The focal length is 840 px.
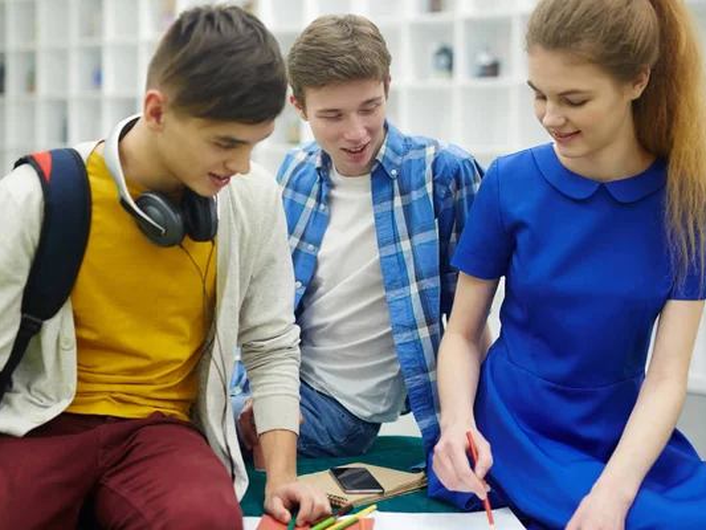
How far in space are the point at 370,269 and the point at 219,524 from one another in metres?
0.73

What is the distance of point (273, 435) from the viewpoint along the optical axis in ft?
4.20

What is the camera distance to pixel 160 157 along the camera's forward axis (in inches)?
45.6

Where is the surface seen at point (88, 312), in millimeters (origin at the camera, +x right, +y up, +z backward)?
(-365, -65, -1156)

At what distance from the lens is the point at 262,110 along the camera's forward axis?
1092 millimetres

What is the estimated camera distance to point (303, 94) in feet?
5.33

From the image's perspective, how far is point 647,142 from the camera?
1.26 meters

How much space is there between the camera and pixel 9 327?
1097 millimetres

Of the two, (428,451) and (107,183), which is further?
(428,451)

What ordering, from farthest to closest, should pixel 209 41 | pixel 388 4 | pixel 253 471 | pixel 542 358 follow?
pixel 388 4 → pixel 253 471 → pixel 542 358 → pixel 209 41

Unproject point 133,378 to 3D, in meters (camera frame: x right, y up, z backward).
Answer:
(-0.31, -0.16, -1.20)

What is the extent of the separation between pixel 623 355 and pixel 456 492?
1.12 ft

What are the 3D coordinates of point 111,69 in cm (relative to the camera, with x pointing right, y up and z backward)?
(-147, 120, -513)

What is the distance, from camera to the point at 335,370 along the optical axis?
1.66m

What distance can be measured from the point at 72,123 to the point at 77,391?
176 inches

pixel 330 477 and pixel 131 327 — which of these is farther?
pixel 330 477

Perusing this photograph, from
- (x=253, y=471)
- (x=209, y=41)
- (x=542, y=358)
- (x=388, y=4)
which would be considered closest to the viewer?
(x=209, y=41)

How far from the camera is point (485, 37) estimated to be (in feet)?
13.8

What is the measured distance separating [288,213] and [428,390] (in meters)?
0.46

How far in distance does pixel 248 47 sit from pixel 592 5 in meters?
0.47

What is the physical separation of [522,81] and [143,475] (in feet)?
10.4

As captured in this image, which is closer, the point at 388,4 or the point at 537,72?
the point at 537,72

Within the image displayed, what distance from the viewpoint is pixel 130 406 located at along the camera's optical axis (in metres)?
1.19
